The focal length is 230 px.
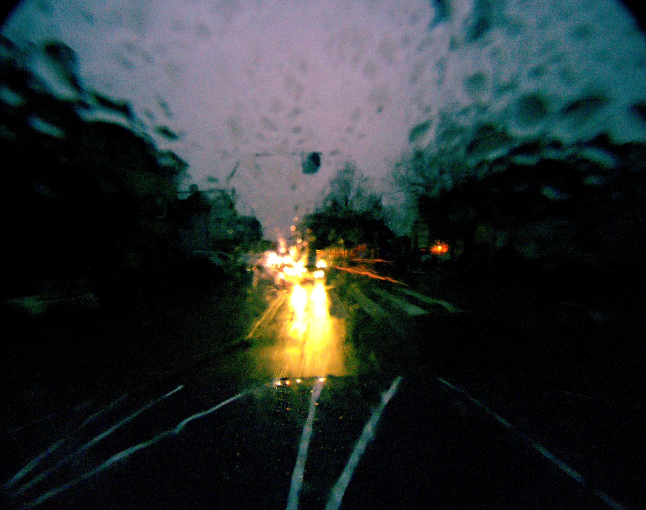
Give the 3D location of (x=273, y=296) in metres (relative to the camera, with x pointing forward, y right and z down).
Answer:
(9.72, -2.08, 1.74)

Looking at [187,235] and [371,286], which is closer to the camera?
[371,286]

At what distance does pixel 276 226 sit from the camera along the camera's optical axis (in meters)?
10.9

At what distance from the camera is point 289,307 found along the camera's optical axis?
25.2 ft

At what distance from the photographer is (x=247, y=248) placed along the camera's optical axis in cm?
3917

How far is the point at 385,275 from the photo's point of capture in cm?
1446

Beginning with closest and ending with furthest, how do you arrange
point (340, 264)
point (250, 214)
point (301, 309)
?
point (301, 309)
point (340, 264)
point (250, 214)

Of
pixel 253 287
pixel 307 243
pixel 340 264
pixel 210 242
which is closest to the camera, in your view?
pixel 253 287

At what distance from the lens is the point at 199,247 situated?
78.1ft

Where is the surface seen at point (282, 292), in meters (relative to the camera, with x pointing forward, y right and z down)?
(10.70, -1.87, 1.75)

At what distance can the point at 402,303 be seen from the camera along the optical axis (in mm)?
7481

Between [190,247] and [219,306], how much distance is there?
19201 millimetres

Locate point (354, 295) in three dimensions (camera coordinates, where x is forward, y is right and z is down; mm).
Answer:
(9316, 1246, 1615)

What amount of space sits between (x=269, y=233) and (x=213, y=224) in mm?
16192

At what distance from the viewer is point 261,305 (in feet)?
26.1

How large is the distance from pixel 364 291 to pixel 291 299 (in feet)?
10.7

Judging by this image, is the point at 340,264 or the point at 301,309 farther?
the point at 340,264

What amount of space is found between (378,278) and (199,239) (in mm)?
18679

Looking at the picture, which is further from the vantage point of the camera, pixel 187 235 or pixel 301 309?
pixel 187 235

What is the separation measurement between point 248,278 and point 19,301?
40.9 ft

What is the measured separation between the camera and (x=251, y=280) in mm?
15788

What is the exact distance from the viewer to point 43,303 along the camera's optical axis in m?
4.74

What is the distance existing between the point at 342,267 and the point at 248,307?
61.6ft
